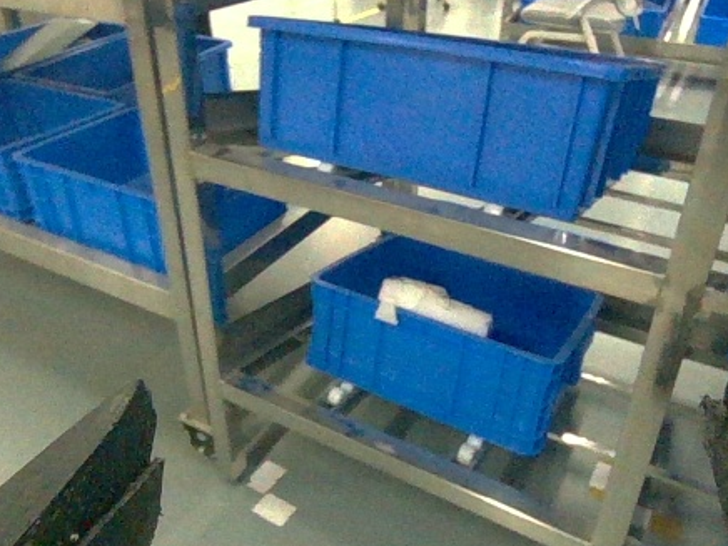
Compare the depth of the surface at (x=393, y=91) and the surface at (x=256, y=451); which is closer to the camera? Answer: the surface at (x=393, y=91)
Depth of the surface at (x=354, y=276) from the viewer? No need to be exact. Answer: 120 cm
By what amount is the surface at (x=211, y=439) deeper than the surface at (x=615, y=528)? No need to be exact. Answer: 44 cm
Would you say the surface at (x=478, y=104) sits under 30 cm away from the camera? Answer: no
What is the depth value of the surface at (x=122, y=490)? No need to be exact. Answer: 9 cm
